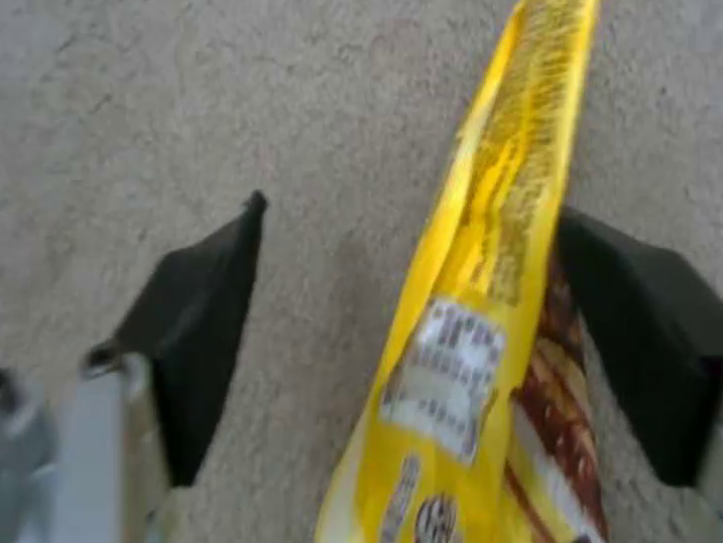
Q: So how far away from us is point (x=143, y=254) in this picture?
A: 178 millimetres.
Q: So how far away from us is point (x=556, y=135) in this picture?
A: 123 millimetres.
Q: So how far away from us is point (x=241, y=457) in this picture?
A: 159 millimetres.
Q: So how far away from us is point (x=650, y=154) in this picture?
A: 179 millimetres.
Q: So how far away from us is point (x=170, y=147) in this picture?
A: 189 millimetres.
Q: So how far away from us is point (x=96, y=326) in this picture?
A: 172 millimetres.
